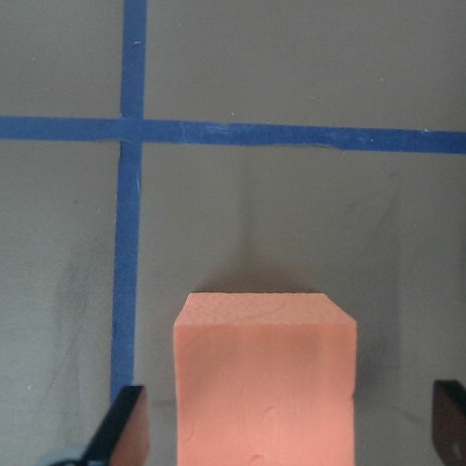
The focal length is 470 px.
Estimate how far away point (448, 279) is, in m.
0.209
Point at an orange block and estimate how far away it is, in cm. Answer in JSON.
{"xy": [266, 360], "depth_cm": 14.7}
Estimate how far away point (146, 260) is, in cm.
20.5
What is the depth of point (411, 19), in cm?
20.7
